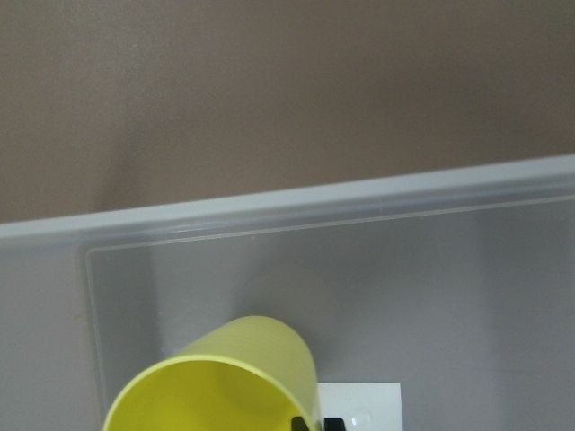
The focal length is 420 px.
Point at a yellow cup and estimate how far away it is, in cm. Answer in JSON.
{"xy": [270, 377], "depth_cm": 15.3}
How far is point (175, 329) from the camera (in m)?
0.24
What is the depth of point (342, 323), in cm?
22.3
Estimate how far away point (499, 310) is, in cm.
21.2
